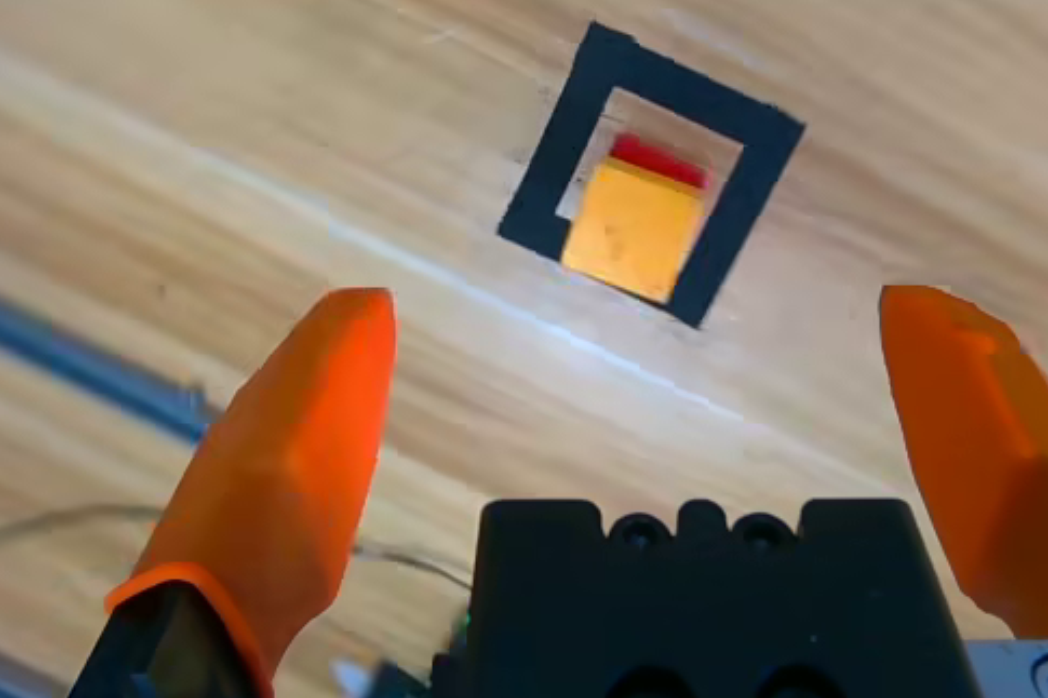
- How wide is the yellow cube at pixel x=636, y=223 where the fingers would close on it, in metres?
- Approximately 0.041 metres.
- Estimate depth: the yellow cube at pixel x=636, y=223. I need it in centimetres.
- I'd say 30.0 centimetres.
